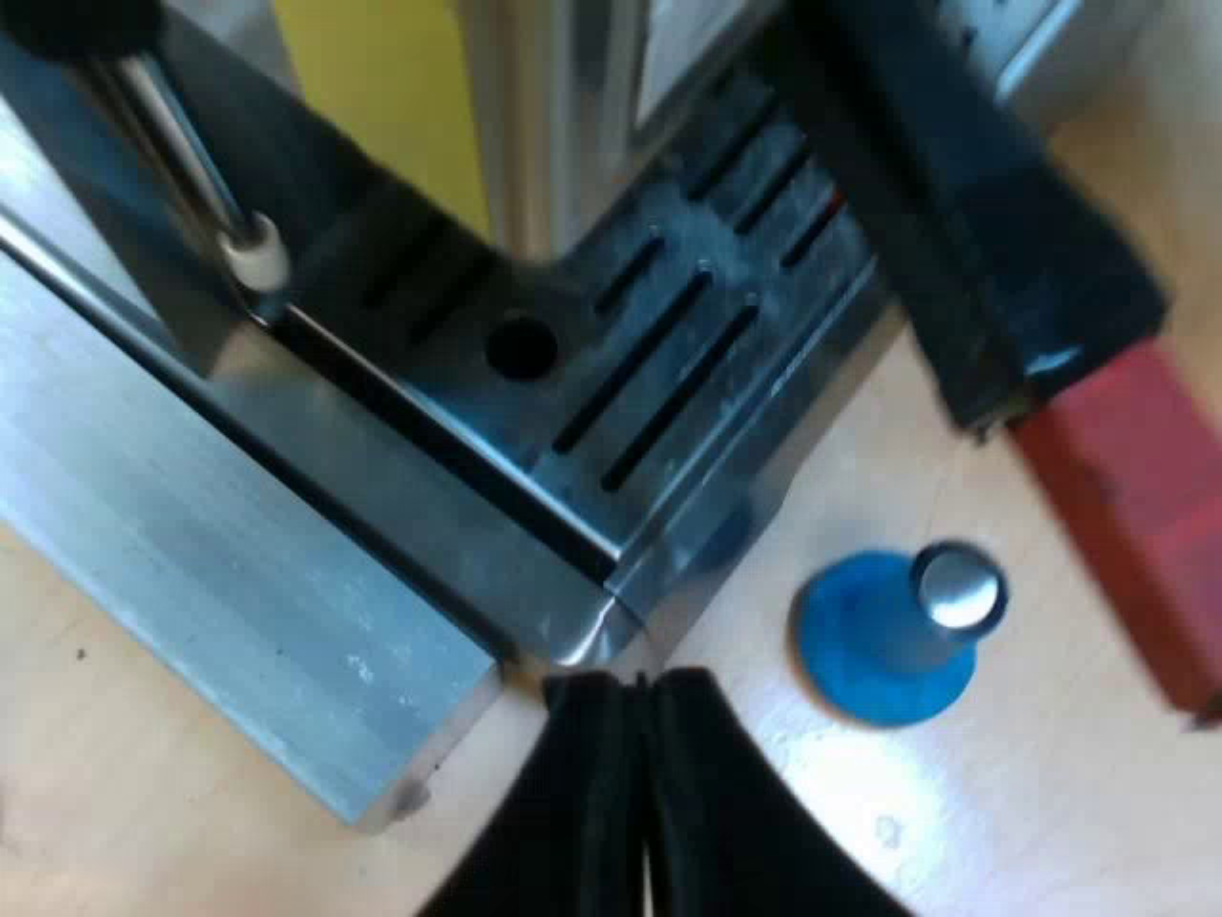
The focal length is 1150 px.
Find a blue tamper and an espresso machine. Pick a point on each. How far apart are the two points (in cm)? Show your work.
Blue tamper: at (892, 625), depth: about 29.3 cm
Espresso machine: at (434, 325), depth: about 30.1 cm
Offset across the image: about 14.0 cm
Depth offset = 30.1 - 29.3 = 0.8 cm
Total distance = sqrt(offset across the image^2 + depth offset^2) = sqrt(14.0^2 + 0.8^2) = 14.0 cm
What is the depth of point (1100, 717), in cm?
34.1
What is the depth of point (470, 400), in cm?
29.6
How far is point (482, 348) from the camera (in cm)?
30.0
